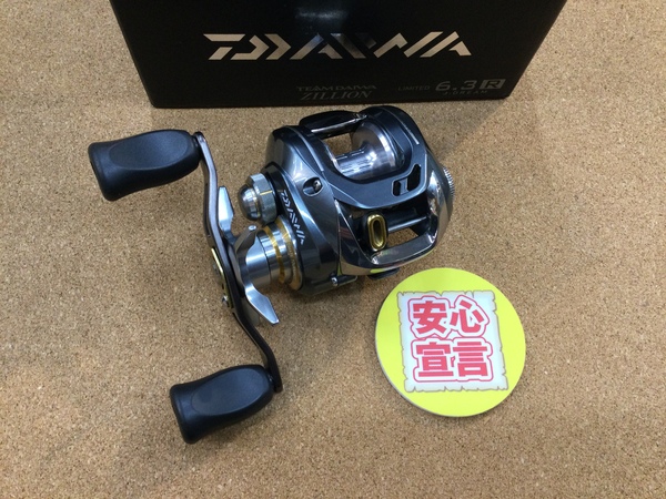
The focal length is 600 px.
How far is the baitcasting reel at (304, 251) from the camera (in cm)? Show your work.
Edge pixels: (108, 200), (392, 106)
Real size ≈ 11.0 cm
Size in pixels = √((392 - 108)² + (200 - 106)²) = 299 px
Distance = focal length · real size / size in pixels = 600 · 11.0 / 299 = 22.1 cm
